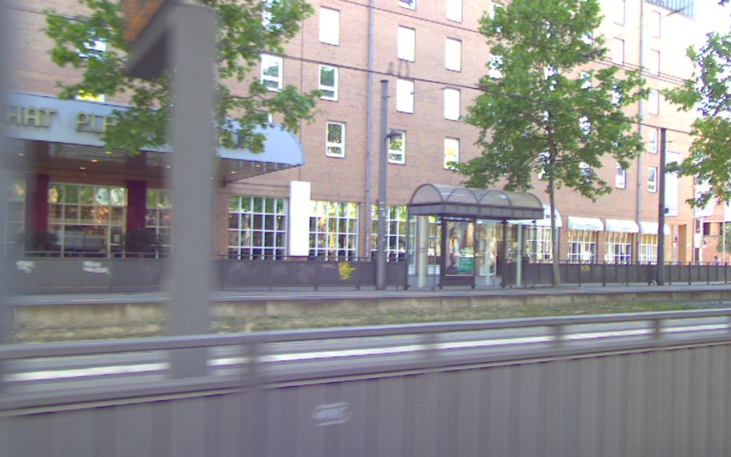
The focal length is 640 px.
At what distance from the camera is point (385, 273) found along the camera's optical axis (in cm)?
2007

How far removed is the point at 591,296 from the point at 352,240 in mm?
15808

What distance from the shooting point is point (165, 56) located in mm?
4139

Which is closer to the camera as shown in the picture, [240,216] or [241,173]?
[241,173]

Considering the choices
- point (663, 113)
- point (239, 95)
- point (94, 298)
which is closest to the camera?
point (94, 298)

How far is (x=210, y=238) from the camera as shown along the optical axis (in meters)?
4.28

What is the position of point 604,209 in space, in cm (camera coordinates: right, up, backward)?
(1653, 127, -4493)

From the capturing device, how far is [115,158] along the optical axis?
27.1 m

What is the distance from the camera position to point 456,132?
37.6 meters

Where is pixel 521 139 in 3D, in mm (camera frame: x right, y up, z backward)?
(5337, 2917, -22192)

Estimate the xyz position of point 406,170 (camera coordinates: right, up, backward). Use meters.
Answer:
(2.24, 3.08, -35.63)

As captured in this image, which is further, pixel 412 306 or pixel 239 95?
pixel 239 95

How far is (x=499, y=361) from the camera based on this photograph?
6.69 meters

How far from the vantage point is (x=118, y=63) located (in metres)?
5.45

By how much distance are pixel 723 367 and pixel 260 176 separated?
2836cm

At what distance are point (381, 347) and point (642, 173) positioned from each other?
45.2m

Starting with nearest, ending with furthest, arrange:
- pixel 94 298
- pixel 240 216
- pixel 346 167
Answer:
1. pixel 94 298
2. pixel 346 167
3. pixel 240 216

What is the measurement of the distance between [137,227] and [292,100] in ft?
40.8

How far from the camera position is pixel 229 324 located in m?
11.6

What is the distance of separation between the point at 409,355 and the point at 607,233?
138 feet

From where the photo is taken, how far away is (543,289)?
19.0 m

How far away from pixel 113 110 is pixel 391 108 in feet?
66.3

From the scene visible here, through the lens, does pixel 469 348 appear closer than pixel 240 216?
Yes
